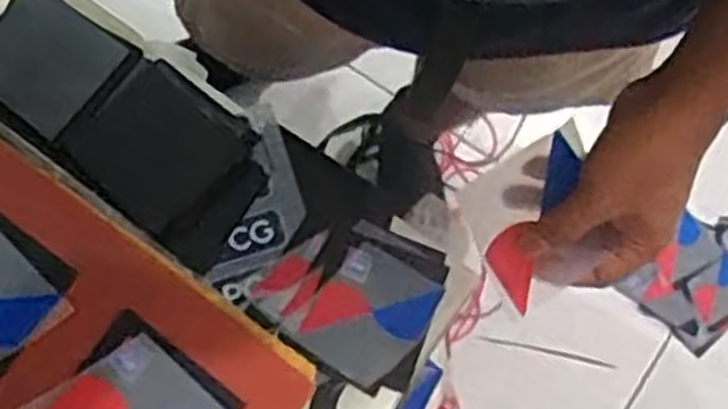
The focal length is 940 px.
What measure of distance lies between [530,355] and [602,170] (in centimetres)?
82.0

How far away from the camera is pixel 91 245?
0.56m

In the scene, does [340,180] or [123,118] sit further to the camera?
[340,180]

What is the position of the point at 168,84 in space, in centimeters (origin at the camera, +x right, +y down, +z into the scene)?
(-15.1, -9.3, 72.1)

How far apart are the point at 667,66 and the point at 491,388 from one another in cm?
83.8

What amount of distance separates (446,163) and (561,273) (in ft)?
2.58

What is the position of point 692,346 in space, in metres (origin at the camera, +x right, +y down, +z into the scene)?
(0.451, 0.194, 1.297)

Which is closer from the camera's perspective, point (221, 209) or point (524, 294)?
point (524, 294)

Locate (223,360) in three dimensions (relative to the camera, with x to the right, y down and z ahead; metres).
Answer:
(-0.083, 0.092, 0.547)

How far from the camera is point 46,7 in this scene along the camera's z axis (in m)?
0.71

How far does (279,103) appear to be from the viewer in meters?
1.29

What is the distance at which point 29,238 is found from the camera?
0.56 meters

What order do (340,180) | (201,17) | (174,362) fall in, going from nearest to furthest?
(174,362) → (201,17) → (340,180)

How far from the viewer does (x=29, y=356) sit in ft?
1.81

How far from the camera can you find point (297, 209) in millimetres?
713

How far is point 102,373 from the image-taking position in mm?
547

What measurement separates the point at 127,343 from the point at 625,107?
318 mm

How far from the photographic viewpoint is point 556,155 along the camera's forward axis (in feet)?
1.84

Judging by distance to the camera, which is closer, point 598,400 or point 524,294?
point 524,294

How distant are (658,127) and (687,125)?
15 mm

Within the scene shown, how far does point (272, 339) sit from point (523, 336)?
0.80 metres

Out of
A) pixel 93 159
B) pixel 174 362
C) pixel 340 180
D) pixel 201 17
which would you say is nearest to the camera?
pixel 174 362

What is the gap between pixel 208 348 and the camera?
54.8 cm
